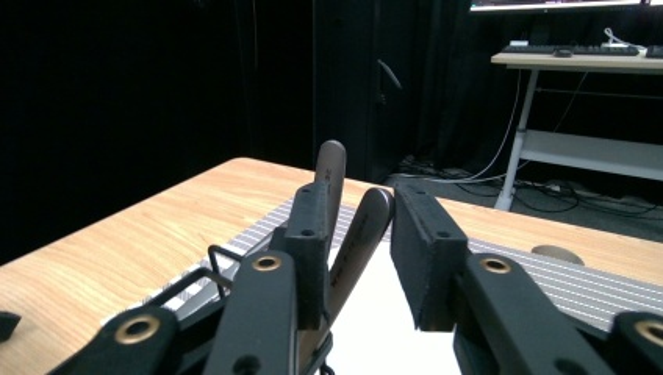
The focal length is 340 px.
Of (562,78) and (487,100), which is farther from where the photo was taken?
(487,100)

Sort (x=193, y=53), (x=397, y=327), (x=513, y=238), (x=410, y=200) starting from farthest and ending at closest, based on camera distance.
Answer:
1. (x=193, y=53)
2. (x=513, y=238)
3. (x=397, y=327)
4. (x=410, y=200)

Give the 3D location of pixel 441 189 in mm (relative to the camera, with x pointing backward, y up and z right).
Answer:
(-1867, -14, 609)

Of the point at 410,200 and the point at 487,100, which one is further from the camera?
the point at 487,100

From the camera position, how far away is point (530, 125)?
167.2 centimetres

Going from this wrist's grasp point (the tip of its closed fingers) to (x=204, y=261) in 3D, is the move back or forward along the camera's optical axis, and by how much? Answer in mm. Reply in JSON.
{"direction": "forward", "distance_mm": 274}

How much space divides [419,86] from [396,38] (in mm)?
443

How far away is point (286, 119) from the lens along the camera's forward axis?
153.4cm

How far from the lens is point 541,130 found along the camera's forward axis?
1678 mm

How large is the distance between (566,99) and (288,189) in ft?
5.307

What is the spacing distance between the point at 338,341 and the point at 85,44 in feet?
3.946

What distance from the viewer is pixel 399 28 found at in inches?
63.51

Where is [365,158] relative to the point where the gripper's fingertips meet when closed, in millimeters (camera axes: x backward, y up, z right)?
(-1499, 142, 153)

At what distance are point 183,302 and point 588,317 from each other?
37.0cm

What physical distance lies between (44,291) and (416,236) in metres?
0.430

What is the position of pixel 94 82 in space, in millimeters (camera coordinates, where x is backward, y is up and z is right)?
(-1074, 336, -753)

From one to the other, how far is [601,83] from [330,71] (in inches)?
46.85

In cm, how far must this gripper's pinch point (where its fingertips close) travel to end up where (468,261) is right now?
4.7

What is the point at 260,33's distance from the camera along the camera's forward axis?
55.53 inches

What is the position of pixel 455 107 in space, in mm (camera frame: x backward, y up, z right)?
(-1895, 449, 698)

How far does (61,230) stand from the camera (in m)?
1.083

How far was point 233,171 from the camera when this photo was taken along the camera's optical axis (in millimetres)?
619

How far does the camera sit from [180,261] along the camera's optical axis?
0.388 m

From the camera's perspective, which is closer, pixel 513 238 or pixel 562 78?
pixel 513 238

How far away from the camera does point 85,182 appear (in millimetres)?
1113

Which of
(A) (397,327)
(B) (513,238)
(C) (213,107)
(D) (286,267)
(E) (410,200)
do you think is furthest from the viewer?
(C) (213,107)

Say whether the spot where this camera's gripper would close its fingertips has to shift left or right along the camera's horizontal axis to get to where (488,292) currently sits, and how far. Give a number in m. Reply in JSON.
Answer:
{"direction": "right", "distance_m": 0.020}
